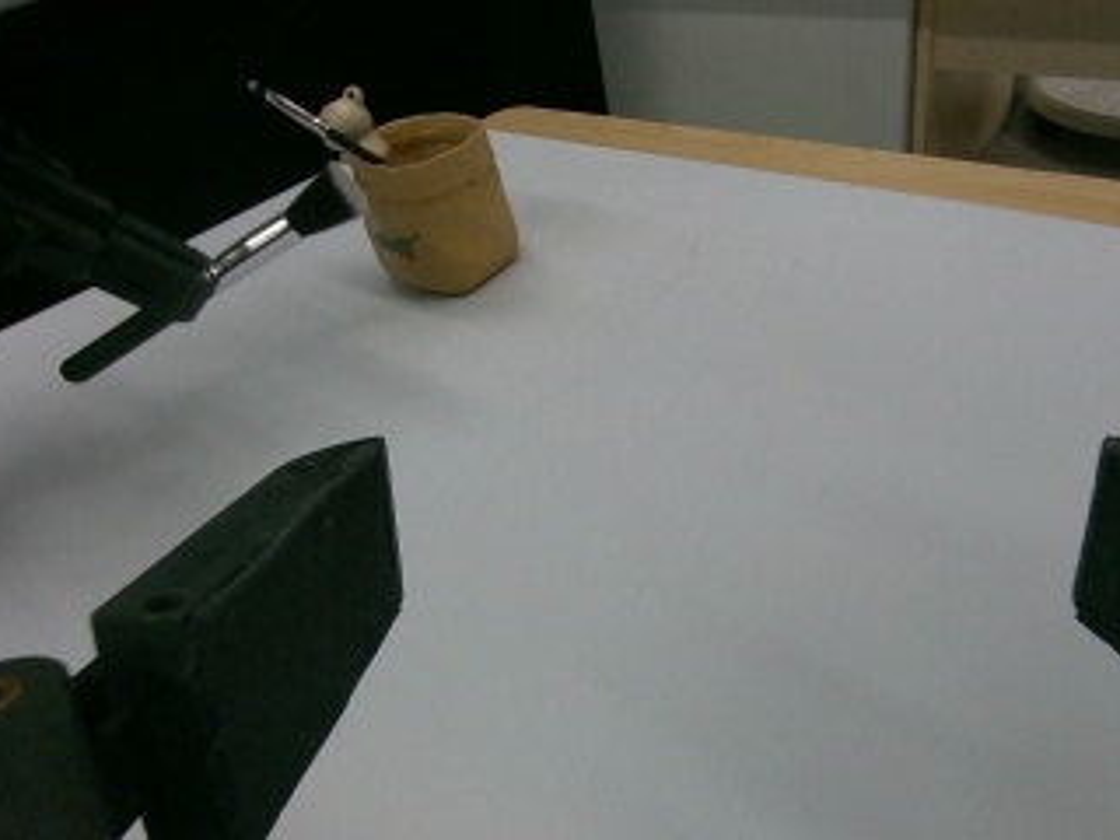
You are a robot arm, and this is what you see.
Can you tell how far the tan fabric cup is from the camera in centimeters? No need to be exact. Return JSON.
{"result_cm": 39}
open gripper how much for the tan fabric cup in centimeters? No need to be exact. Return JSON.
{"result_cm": 8}
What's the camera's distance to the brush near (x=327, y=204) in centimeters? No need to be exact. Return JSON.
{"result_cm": 33}
